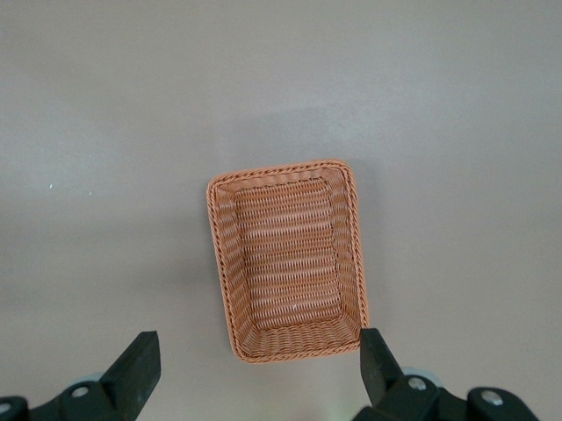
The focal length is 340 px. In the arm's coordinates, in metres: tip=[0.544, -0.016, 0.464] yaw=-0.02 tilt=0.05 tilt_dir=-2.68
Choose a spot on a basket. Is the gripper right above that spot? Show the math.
Basket: pixel (285, 221)
Spot straight below the gripper: (284, 212)
Offset right in the image ≈ 0.001 m
Offset up in the image ≈ -0.016 m
Image right, in the arm's axes = (cos(yaw), sin(yaw)) = (cos(-0.02), sin(-0.02)) = (1.000, -0.020)
Image up, in the arm's axes = (-sin(yaw), cos(yaw)) = (0.020, 1.000)
Move = offset right × image right + offset up × image up = 0.001 × (1.000, -0.020) + (-0.016) × (0.020, 1.000) = (0.001, -0.016) m
Goal = tip + move = (0.544, -0.016) + (0.001, -0.016) = (0.545, -0.032) m
Length of the move = √(0.001² + (-0.016)²) = 0.016 m
Lined up (within 0.02 m)? 0.016 < 0.02, so yes
